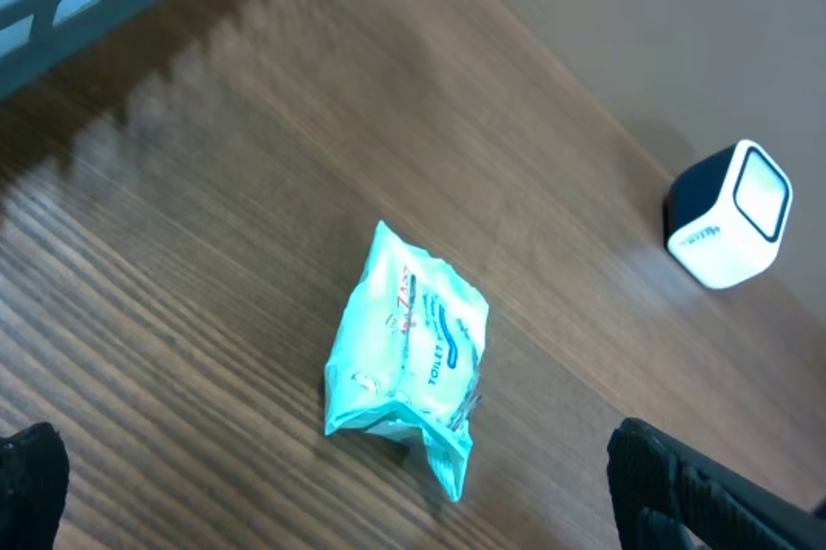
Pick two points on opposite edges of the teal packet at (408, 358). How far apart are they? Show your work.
Real size ≈ 6.5 cm
Opposite edges: (338, 334), (476, 381)
Size in pixels = √((476 − 338)² + (381 − 334)²) = 146 px
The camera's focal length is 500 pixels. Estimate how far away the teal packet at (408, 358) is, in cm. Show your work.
Depth = focal length × real size ÷ size in pixels = 500 × 6.5 ÷ 146 = 22.3 cm
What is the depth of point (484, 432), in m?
0.266
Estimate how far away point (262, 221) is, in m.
0.246
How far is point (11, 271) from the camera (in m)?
0.177
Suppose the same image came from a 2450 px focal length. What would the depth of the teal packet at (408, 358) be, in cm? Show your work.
Depth = focal length × real size ÷ size in pixels = 2450 × 6.5 ÷ 146 = 109.1 cm
